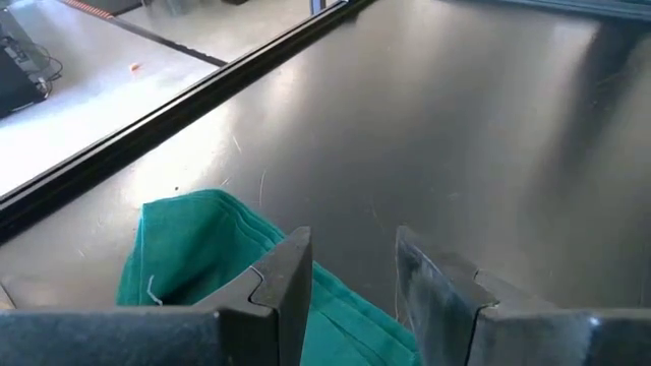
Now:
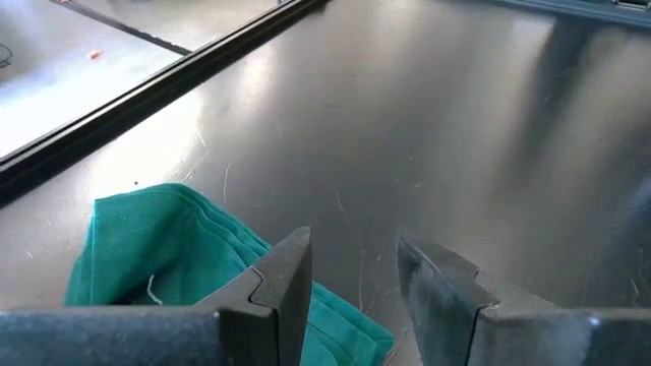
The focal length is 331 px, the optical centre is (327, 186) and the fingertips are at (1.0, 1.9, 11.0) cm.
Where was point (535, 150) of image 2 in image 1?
[578, 155]
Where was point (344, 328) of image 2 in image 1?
[380, 338]
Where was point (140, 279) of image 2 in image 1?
[183, 281]
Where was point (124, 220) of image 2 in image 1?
[169, 223]
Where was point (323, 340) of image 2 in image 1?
[359, 348]
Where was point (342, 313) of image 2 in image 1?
[378, 323]
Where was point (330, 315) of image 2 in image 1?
[366, 324]
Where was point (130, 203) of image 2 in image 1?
[174, 208]
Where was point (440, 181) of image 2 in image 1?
[475, 188]
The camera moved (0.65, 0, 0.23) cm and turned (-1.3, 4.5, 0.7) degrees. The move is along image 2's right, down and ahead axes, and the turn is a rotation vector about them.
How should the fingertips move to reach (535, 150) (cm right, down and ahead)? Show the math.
In image 1: (578, 155)
Lens distortion: small
Without the rotation = (578, 155) rotated by (1.3, -4.5, -0.7) degrees = (539, 147)
Shift in x = 539 − 535 = 4 px, too small to triangulate
Estimated depth ≈ 30.2 cm
Right of the camera ≈ 19.2 cm
Down from the camera ≈ -3.3 cm
Offset = (right, down, depth) − fingertips = (19.2, -3.3, 30.2) − (1.0, 1.9, 11.0) = (18.2, -5.2, 19.2) cm
If I closed now, would that point be between the fingertips? no
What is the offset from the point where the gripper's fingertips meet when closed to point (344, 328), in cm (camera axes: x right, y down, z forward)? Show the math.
In image 1: (380, 338)
Lens distortion: small
Without the rotation = (380, 338) rotated by (1.3, -4.5, -0.7) degrees = (355, 327)
Shift in x = 355 − 344 = 11 px
Pixels from centre = 355 − 327 = 28 px
Depth = (focal length × move right − pixels from centre × move ahead) ÷ shift = (331 × 0.65 − 28 × 0.23) ÷ 11 = (215.15 − 6.44) ÷ 11 = 208.71 ÷ 11 = 19.0 cm
Right of the camera = (x − centre x) × depth ÷ focal length = (344 − 327) × 19.0 ÷ 331 = 1.0 cm
Down from the camera = (y − centre y) × depth ÷ focal length = (328 − 186) × 19.0 ÷ 331 = 8.2 cm
Offset = (right, down, depth) − fingertips = (1.0, 8.2, 19.0) − (1.0, 1.9, 11.0) = (0.0, 6.3, 8.0) cm
If I closed now, would that point be between the fingertips? no
